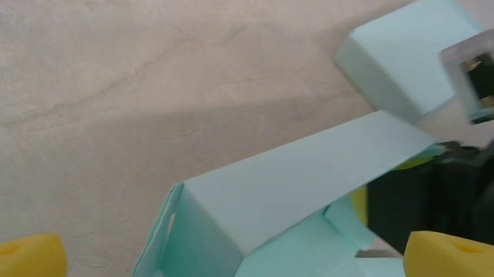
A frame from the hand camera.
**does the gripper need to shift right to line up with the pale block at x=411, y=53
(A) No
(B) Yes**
(B)

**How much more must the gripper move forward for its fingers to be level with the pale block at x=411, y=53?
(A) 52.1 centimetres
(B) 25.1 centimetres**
(B)

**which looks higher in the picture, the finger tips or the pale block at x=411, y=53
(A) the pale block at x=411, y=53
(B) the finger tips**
(A)

